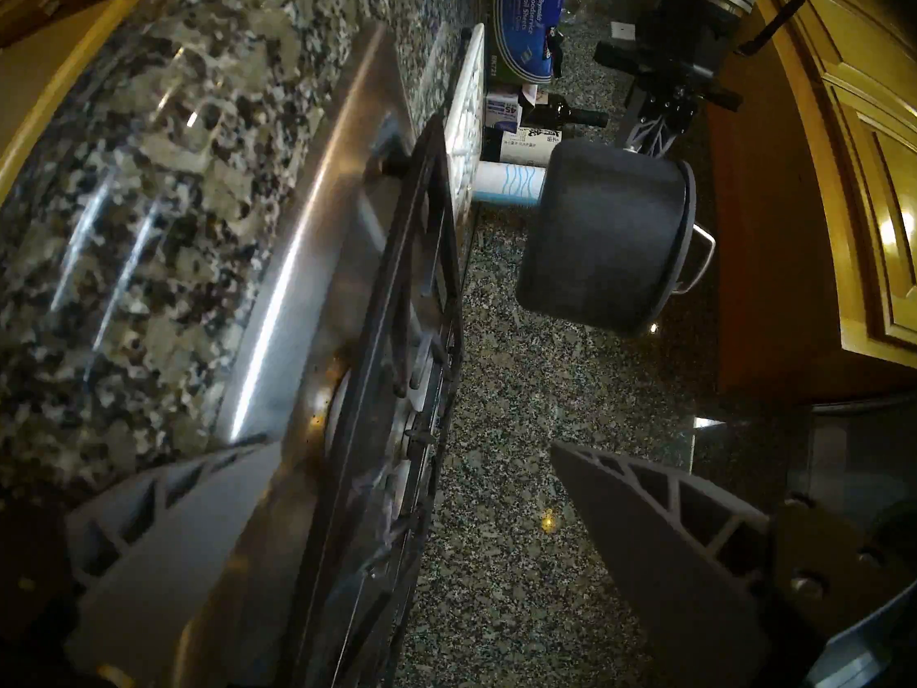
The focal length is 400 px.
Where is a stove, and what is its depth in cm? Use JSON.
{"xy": [297, 279], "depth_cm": 13.3}
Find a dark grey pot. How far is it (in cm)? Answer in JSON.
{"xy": [604, 239], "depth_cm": 26.6}
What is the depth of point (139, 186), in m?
0.08
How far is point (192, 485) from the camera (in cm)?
8.2
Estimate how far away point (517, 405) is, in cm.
65.3
